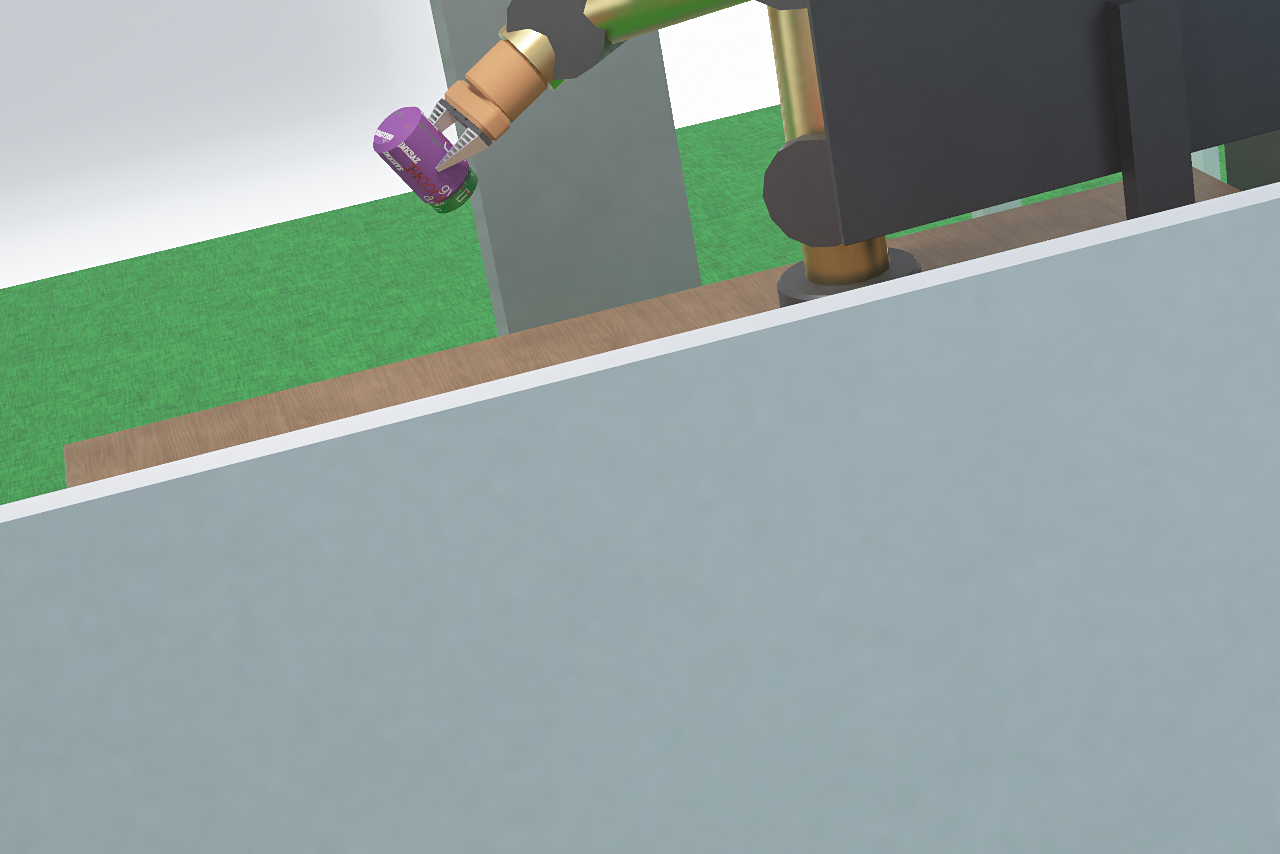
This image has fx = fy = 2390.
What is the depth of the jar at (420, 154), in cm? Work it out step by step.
Physical size ~ 11.3 cm
Edge pixels: (386, 118), (464, 201)
Size in pixels = sqrt((464 - 386)**2 + (201 - 118)**2) = 114 px
Depth = focal length * physical size / size in pixels = 2390 * 11.3 / 114 = 236.9 cm
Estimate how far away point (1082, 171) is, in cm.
208.9
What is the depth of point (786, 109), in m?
2.182
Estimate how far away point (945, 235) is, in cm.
241.3
